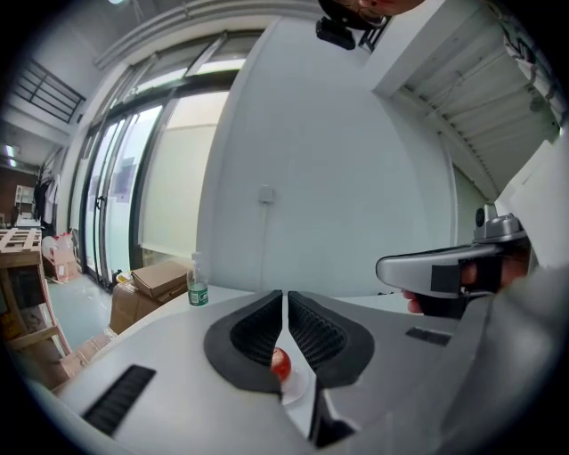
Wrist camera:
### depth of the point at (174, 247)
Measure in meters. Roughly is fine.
That's 0.99 m.

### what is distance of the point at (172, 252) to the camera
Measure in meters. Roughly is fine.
Close to 0.98 m.

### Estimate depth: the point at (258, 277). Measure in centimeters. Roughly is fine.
It's about 71 cm away.

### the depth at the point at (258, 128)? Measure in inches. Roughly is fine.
Roughly 28 in.

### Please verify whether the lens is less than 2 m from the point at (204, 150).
yes

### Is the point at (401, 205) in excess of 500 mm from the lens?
yes

